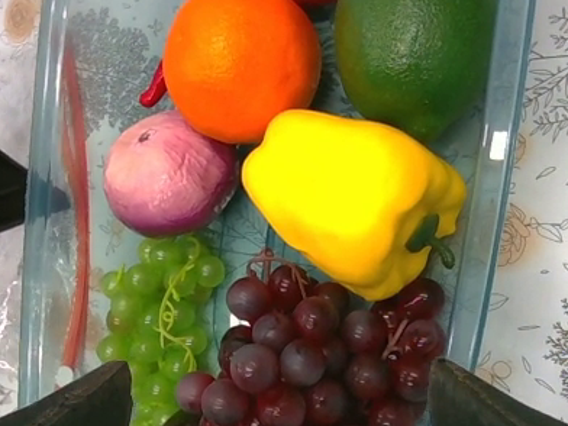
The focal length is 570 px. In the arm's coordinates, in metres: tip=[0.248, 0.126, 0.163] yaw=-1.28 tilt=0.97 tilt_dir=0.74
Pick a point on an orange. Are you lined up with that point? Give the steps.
Orange: at (244, 54)
Spot straight below the gripper: (433, 333)
Offset right in the image ~ -0.069 m
Offset up in the image ~ 0.122 m
Image right, in the arm's axes = (cos(yaw), sin(yaw)) = (cos(-1.28), sin(-1.28)) = (0.287, -0.958)
Image up, in the arm's axes = (-sin(yaw), cos(yaw)) = (0.958, 0.287)
Move = offset right * image right + offset up * image up = -0.069 * (0.287, -0.958) + 0.122 * (0.958, 0.287) = (0.097, 0.101) m
New position = tip + move = (0.248, 0.126) + (0.097, 0.101) = (0.345, 0.227) m
Length of the move = sqrt(0.097**2 + 0.101**2) = 0.140 m
Lined up (within 0.02 m)? 0.140 >= 0.02, so no
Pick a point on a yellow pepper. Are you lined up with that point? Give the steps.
Yellow pepper: at (352, 191)
Spot straight below the gripper: (433, 333)
Offset right in the image ~ -0.017 m
Offset up in the image ~ 0.058 m
Image right, in the arm's axes = (cos(yaw), sin(yaw)) = (cos(-1.28), sin(-1.28)) = (0.287, -0.958)
Image up, in the arm's axes = (-sin(yaw), cos(yaw)) = (0.958, 0.287)
Move = offset right * image right + offset up * image up = -0.017 * (0.287, -0.958) + 0.058 * (0.958, 0.287) = (0.051, 0.033) m
New position = tip + move = (0.248, 0.126) + (0.051, 0.033) = (0.299, 0.159) m
Length of the move = sqrt(0.051**2 + 0.033**2) = 0.061 m
Lined up (within 0.02 m)? 0.061 >= 0.02, so no
